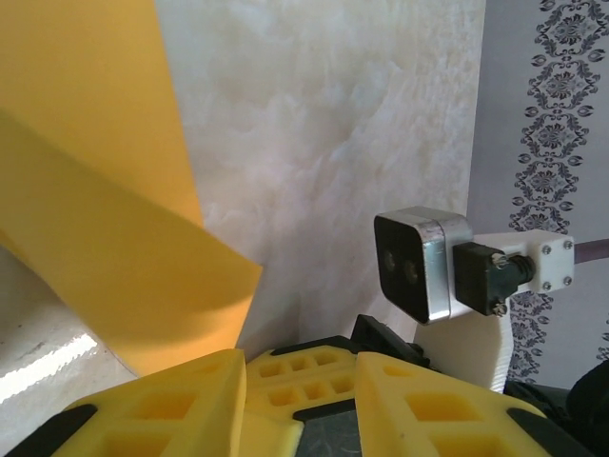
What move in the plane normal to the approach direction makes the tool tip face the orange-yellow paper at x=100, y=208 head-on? 5.5 cm to the left / 3.3 cm up
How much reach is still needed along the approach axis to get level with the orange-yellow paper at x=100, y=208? Approximately 2.4 cm
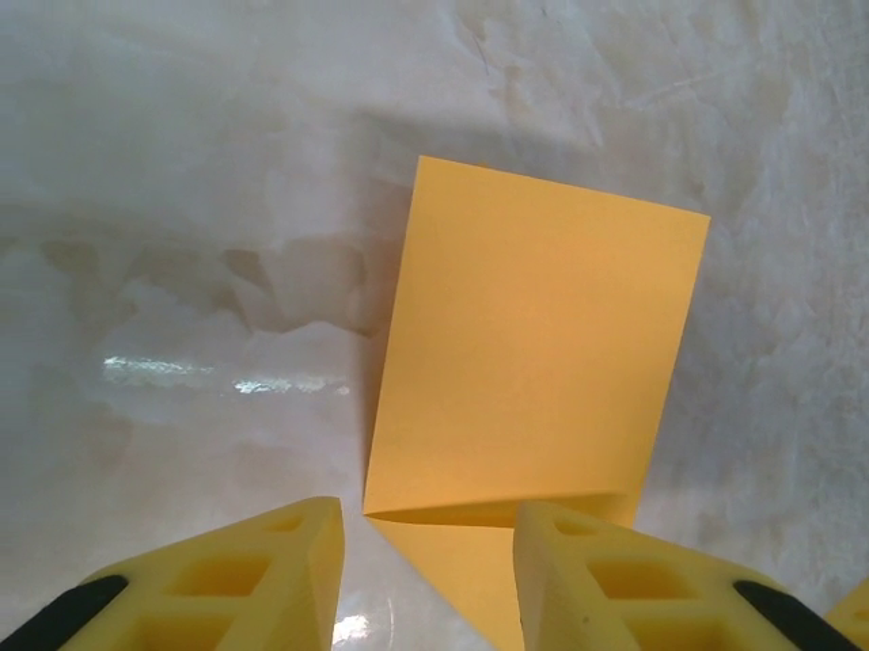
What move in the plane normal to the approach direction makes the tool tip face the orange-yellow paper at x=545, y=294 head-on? 3.1 cm to the right / 1.7 cm up
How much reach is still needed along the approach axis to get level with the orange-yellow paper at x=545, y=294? Approximately 6.6 cm
